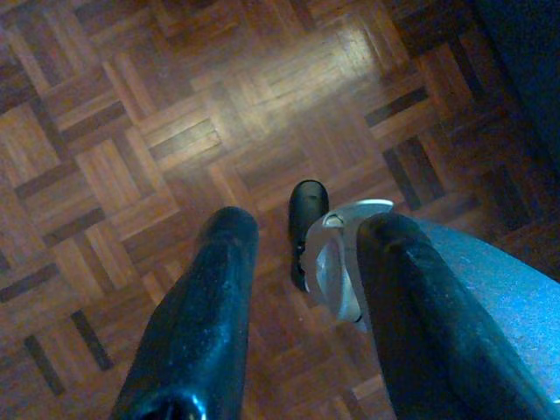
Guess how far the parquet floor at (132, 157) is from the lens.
Approximately 64.9 cm.
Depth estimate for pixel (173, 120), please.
64.5 cm, roughly.
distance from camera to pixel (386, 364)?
Roughly 8.0 cm.
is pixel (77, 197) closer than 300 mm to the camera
No
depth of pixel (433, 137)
The camera is 65.2 cm from pixel (433, 137).
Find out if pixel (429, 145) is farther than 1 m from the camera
No
